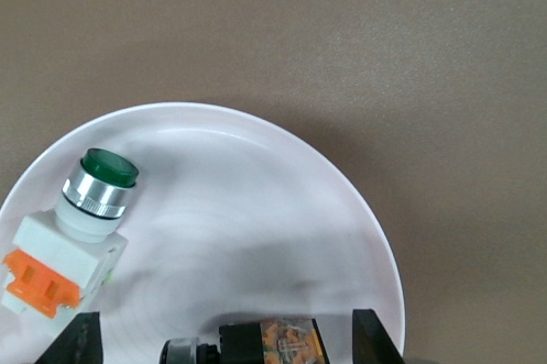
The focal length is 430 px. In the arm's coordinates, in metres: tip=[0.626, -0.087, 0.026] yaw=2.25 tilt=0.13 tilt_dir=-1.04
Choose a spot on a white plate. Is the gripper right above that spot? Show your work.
White plate: pixel (245, 228)
Spot straight below the gripper: (239, 286)
Offset right in the image ≈ 0.003 m
Offset up in the image ≈ 0.028 m
Image right, in the arm's axes = (cos(yaw), sin(yaw)) = (cos(2.25), sin(2.25)) = (-0.628, 0.778)
Image up, in the arm's axes = (-sin(yaw), cos(yaw)) = (-0.778, -0.628)
Move = offset right × image right + offset up × image up = 0.003 × (-0.628, 0.778) + 0.028 × (-0.778, -0.628) = (-0.024, -0.015) m
Goal = tip + move = (0.626, -0.087) + (-0.024, -0.015) = (0.602, -0.102) m
Distance to move = √((-0.024)² + (-0.015)²) = 0.028 m
Lined up (within 0.02 m)? 0.028 ≥ 0.02, so no
